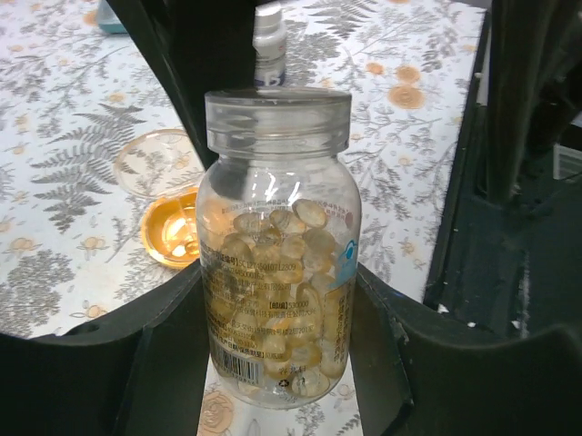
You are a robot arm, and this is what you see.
Input: For this image, is the camera closer to point column 235, row 181 or not, when compared with point column 417, row 391? Write 1 for yes and 0 for no.
Output: 0
Input: What's the distance from my viewpoint to point column 155, row 166? Measure in mm. Leave out the unit.
Output: 339
Input: How far from the camera would you say point column 184, row 122 is? Measure in mm. Leave out the unit.
Output: 118
Input: So how far away from us is point column 471, row 417 in this picture? Measure in mm. Leave out the unit.
Output: 53
Input: Is the camera more than 40 mm away from point column 432, row 312? Write 1 for yes and 0 for no.
Output: 1
